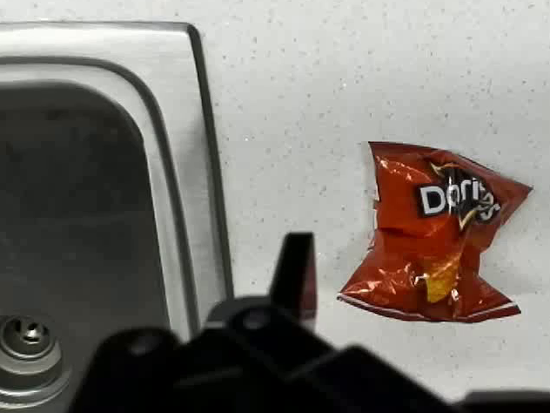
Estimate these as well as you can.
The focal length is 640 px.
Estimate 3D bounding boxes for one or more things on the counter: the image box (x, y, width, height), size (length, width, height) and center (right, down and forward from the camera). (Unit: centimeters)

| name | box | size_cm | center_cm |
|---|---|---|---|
| red Doritos chip bag | [339, 142, 193, 180] | [12.2, 10.5, 8.0] | [11.7, 1.8, 44.2] |

